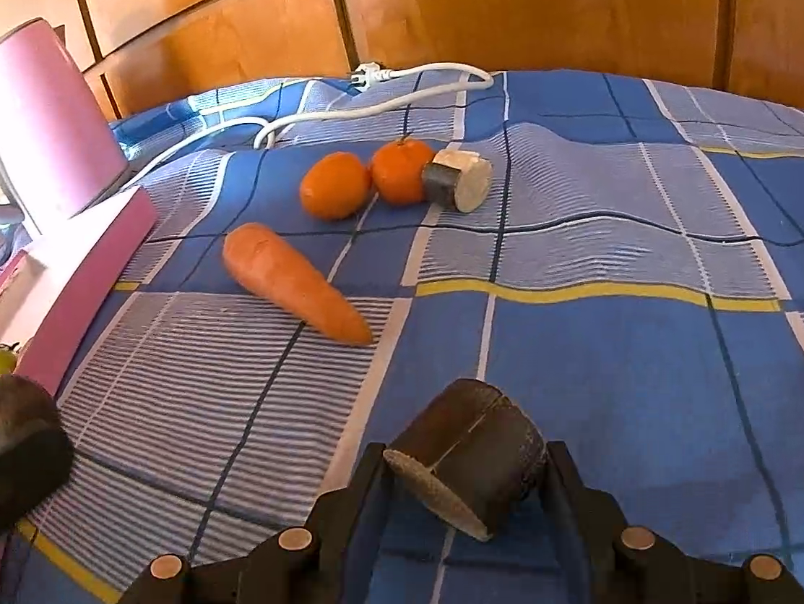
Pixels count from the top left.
<question>Suppose the lens faces south horizontally: is the carrot more to the east or west of the image centre?</question>
<answer>east</answer>
<question>For the carrot to be kept by the crop, which half of the frame should be trimmed off, left or right?</question>
<answer>right</answer>
